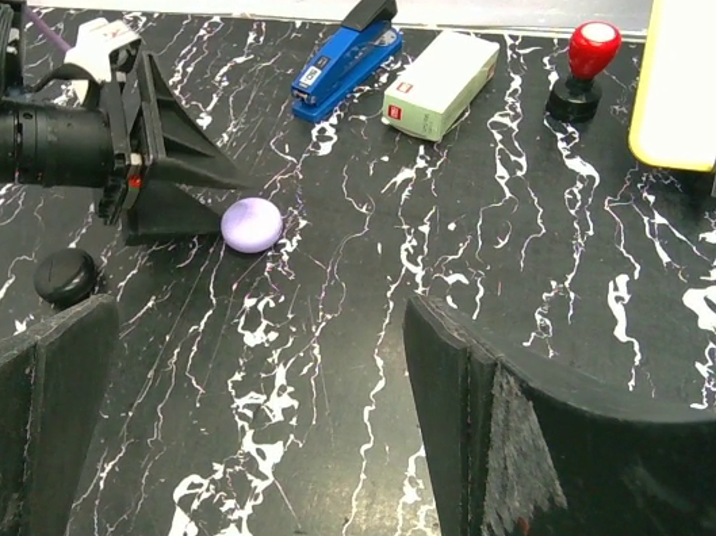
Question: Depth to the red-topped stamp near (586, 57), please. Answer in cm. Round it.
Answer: 42cm

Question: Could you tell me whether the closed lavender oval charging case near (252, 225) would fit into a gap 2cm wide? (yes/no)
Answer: no

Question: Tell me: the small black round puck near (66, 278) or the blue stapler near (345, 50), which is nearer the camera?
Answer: the small black round puck

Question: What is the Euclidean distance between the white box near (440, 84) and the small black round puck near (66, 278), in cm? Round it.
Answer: 35cm

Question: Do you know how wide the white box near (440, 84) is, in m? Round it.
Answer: 0.06m

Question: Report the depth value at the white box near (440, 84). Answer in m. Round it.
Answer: 0.46m

